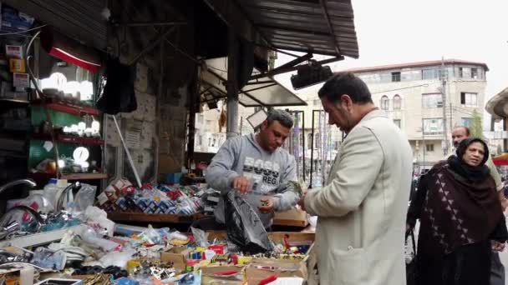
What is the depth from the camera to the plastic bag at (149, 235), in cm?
279.5
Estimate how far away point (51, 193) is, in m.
2.873
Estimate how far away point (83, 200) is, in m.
3.256
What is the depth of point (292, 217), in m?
3.764
